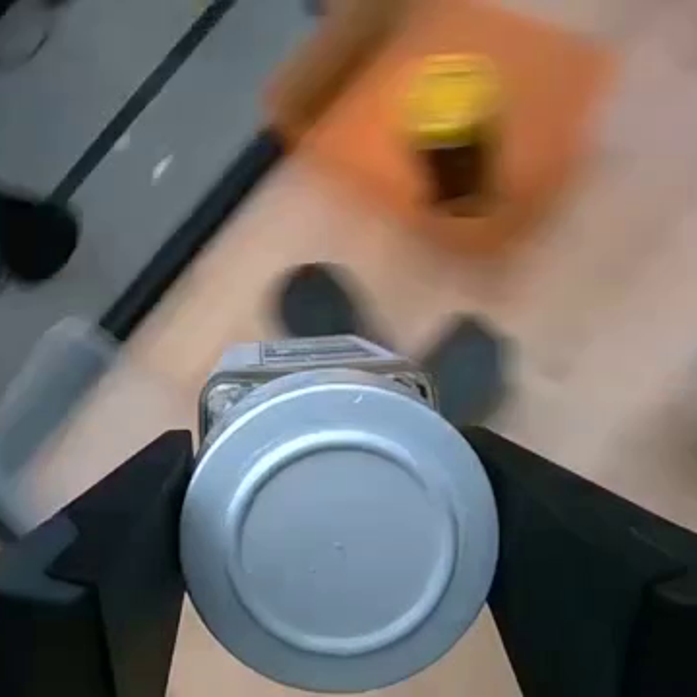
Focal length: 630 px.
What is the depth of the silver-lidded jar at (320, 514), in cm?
8.7
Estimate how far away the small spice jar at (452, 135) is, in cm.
31.9
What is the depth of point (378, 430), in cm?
8.4
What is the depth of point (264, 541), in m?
0.085
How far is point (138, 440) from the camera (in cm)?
45.1
